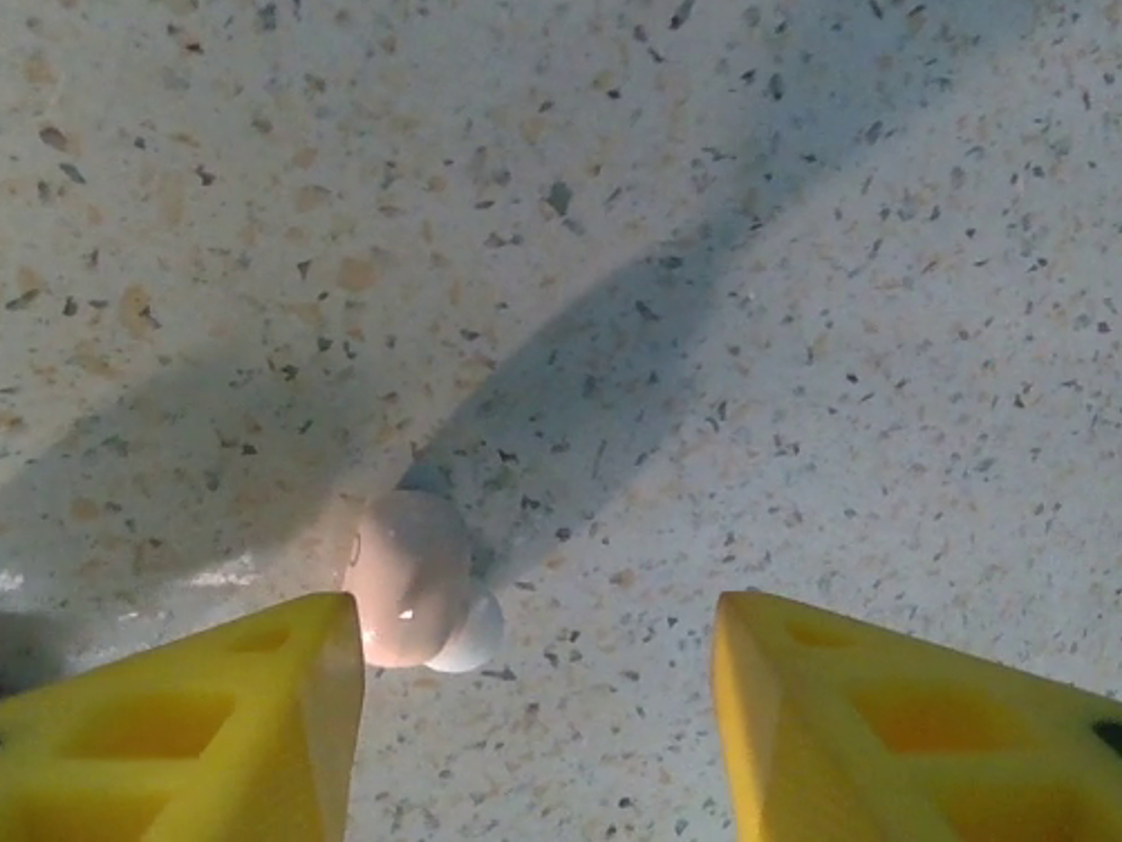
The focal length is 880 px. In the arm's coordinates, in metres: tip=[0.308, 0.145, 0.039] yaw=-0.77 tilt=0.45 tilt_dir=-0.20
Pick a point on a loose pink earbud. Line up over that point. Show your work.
Loose pink earbud: pixel (410, 574)
Going straight down, the gripper lands at: (483, 564)
Error right in the picture ~ -0.010 m
Error up in the picture ~ 0.002 m
Picture right, in the arm's axes = (cos(yaw), sin(yaw)) = (cos(-0.77), sin(-0.77)) = (0.718, -0.696)
Picture up, in the arm's axes = (-sin(yaw), cos(yaw)) = (0.696, 0.718)
Move = error right * picture right + error up * picture up = -0.010 * (0.718, -0.696) + 0.002 * (0.696, 0.718) = (-0.006, 0.008) m
New position = tip + move = (0.308, 0.145) + (-0.006, 0.008) = (0.302, 0.153) m
Length of the move = sqrt((-0.006)**2 + 0.008**2) = 0.010 m
Lined up to begin with (within 0.02 m)? 0.010 < 0.02, so yes
